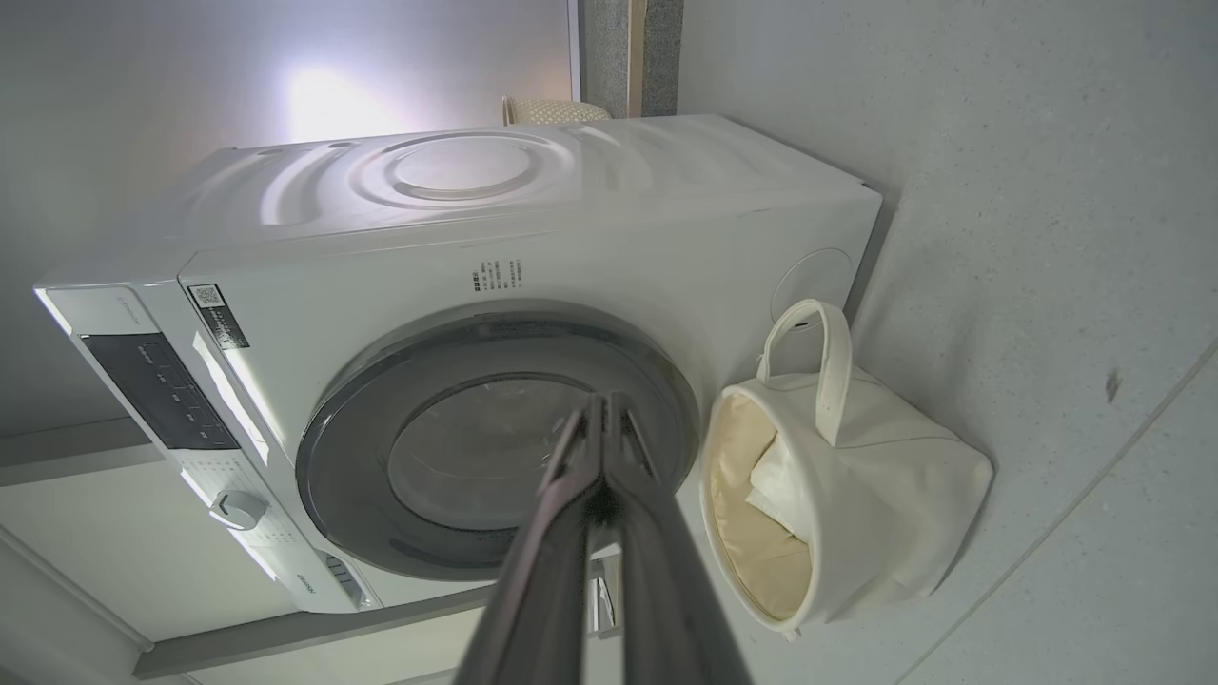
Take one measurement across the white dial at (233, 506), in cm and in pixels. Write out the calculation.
Physical span: about 5.1 cm
Edges: (217, 497), (258, 521)
Span in pixels = sqrt((258 - 217)^2 + (521 - 497)^2) = 48 px
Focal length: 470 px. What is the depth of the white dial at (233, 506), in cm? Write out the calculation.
Depth = focal length * physical span / span in pixels = 470 * 5.1 / 48 = 49.9 cm
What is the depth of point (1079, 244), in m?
0.31
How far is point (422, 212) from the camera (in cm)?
47.6
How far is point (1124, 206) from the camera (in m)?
0.28
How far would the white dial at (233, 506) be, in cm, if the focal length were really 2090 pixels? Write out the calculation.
Depth = focal length * physical span / span in pixels = 2090 * 5.1 / 48 = 222.1 cm
